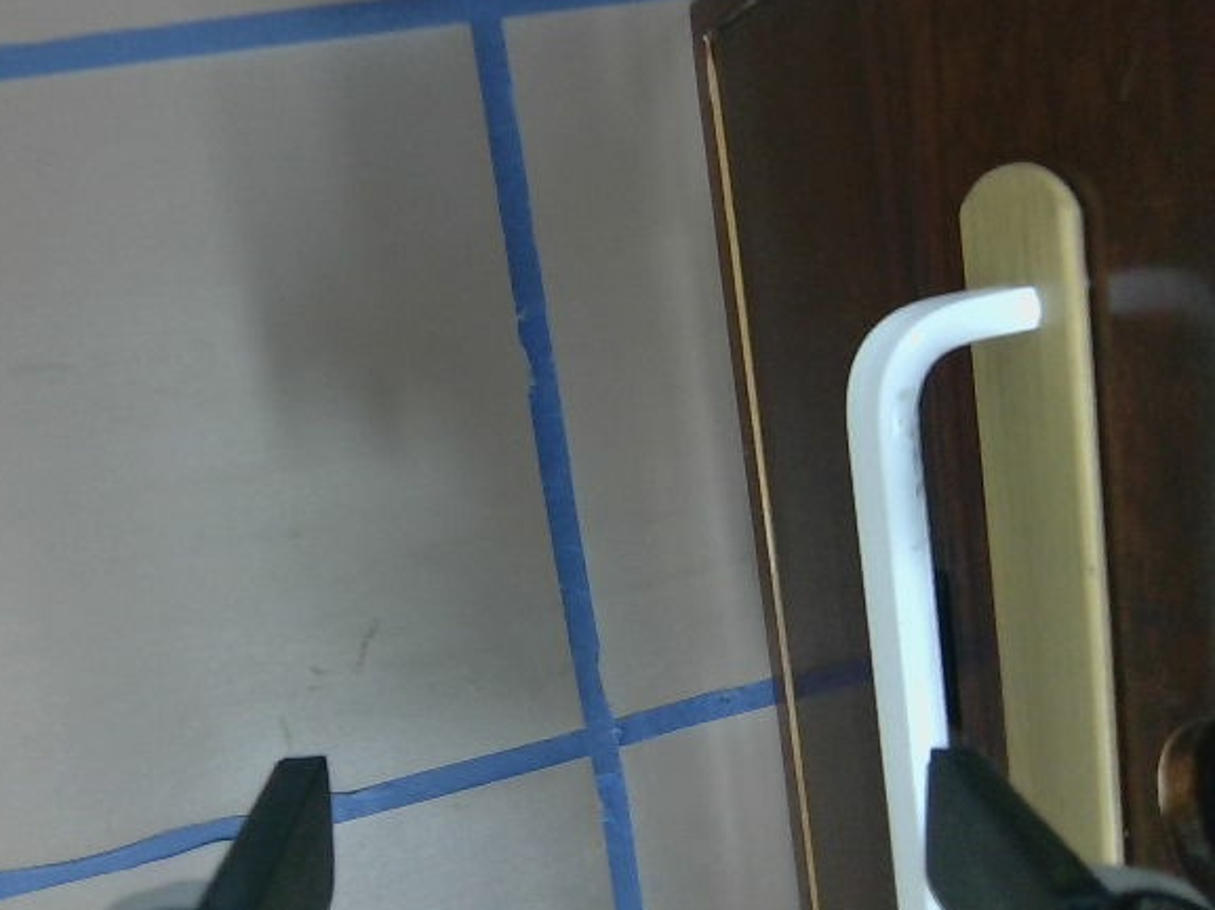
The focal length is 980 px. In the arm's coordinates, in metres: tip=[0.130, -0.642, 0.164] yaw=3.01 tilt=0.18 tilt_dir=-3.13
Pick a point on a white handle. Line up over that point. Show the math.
White handle: pixel (893, 361)
Going straight down, the gripper lands at: (500, 557)
Error right in the picture ≈ 0.050 m
Error up in the picture ≈ 0.066 m
Picture right, in the arm's axes = (cos(yaw), sin(yaw)) = (cos(3.01), sin(3.01)) = (-0.991, 0.131)
Picture up, in the arm's axes = (-sin(yaw), cos(yaw)) = (-0.131, -0.991)
Move = error right * picture right + error up * picture up = 0.050 * (-0.991, 0.131) + 0.066 * (-0.131, -0.991) = (-0.058, -0.059) m
New position = tip + move = (0.130, -0.642) + (-0.058, -0.059) = (0.072, -0.701) m
Length of the move = sqrt((-0.058)^2 + (-0.059)^2) = 0.083 m
Lined up to begin with (within 0.02 m)? 0.083 >= 0.02, so no
